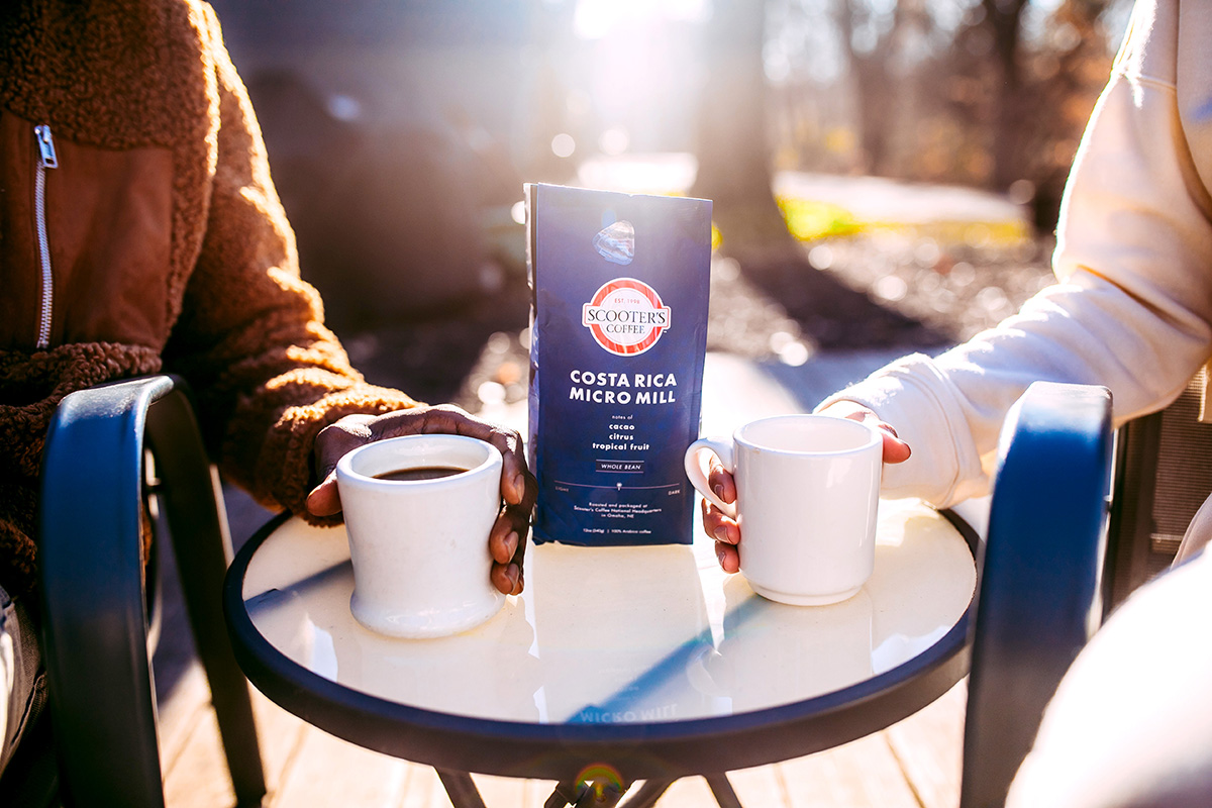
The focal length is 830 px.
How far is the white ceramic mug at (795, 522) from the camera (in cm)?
72.3
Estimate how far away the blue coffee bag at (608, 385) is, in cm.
81.2
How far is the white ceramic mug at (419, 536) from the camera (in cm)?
68.8
